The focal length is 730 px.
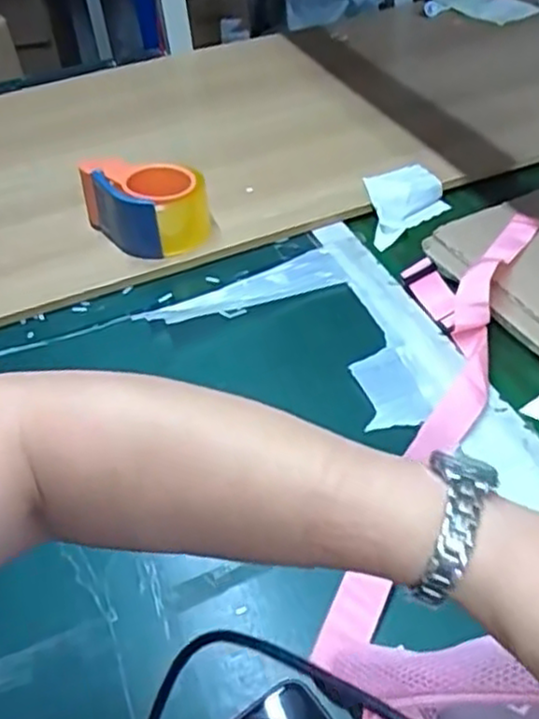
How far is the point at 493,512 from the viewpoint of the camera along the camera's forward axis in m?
0.290

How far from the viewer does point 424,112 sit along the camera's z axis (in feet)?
3.367

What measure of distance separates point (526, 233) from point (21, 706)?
619 mm

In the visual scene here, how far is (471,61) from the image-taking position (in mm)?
1141

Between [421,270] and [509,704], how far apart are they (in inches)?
16.57

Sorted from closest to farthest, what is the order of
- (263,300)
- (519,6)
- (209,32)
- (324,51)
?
(263,300) → (324,51) → (519,6) → (209,32)

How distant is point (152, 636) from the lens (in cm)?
50.6

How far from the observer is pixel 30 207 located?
938mm

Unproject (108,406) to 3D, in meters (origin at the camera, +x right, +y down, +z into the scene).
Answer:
(-0.069, 0.020, 0.322)

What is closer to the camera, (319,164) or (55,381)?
(55,381)

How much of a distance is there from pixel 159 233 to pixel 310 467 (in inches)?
21.62

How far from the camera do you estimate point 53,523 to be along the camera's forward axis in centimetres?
32.7

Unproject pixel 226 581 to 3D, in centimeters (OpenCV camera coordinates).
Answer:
(-3.0, 15.4, 52.4)

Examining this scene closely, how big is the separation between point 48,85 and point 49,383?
3.385ft

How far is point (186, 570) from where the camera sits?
1.750 feet

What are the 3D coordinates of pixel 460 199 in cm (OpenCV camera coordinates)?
(22.7, -19.1, 85.8)

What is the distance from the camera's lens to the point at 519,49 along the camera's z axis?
3.716ft

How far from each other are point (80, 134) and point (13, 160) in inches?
4.29

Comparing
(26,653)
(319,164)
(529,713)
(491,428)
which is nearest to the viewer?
(529,713)

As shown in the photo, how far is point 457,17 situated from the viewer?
4.207ft

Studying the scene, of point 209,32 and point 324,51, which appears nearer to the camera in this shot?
point 324,51

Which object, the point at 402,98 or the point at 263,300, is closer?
the point at 263,300

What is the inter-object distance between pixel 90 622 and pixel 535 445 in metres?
0.354
